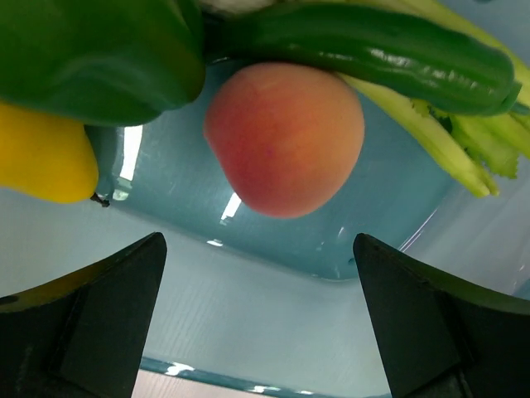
[request] If a hook dragged the long dark green pod at pixel (373, 50) horizontally until it lined up with the picture's centre, would it move left or right? Return JSON.
[reply] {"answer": "left"}
[request] In the camera image, the long dark green pod at pixel (373, 50) is absent from which side of the green pepper at pixel (92, 50): right or left? Return JSON.
[reply] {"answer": "left"}
